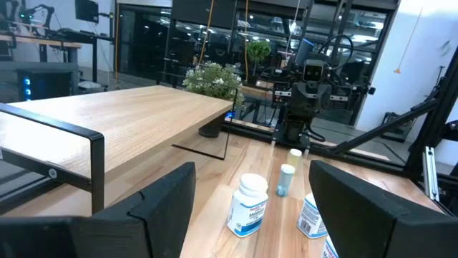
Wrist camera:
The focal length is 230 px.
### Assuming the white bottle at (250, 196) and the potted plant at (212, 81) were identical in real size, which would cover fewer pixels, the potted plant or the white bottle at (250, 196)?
the potted plant

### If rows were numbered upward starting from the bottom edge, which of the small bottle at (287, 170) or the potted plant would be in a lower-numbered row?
the small bottle

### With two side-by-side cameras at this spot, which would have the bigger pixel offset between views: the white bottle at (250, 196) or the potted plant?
the white bottle

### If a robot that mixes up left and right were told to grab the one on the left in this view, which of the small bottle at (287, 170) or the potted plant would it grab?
the small bottle

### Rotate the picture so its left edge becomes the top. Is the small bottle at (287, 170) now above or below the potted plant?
below

